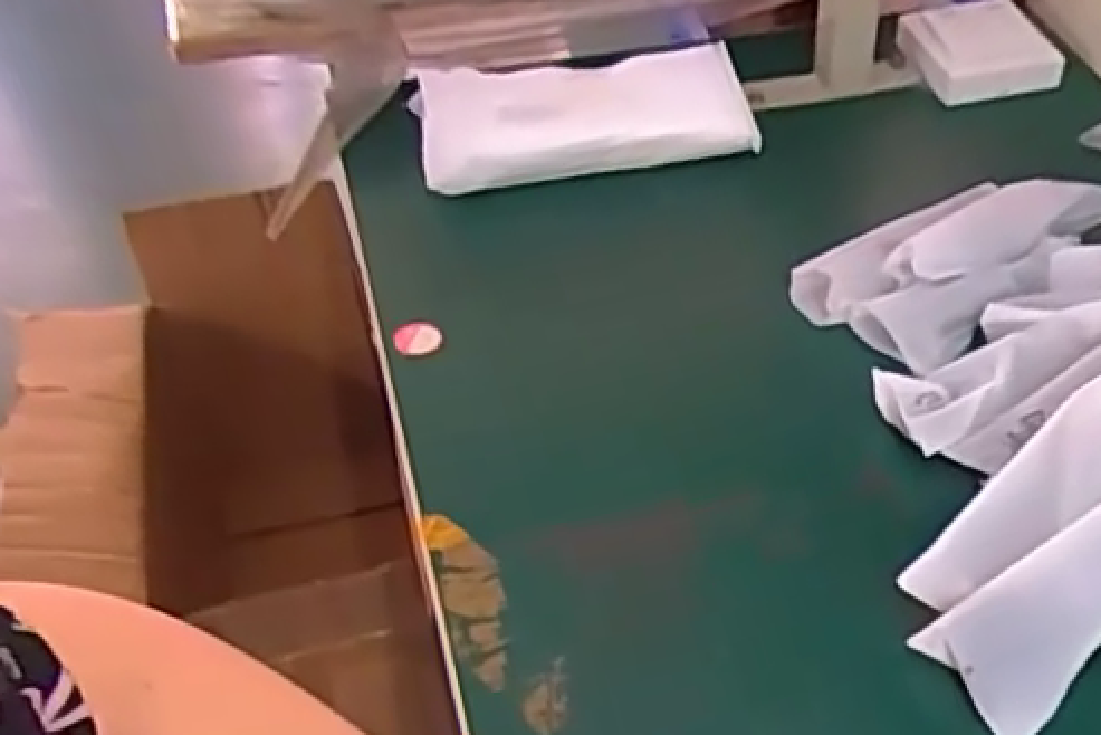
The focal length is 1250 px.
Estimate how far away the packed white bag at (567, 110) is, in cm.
77.3
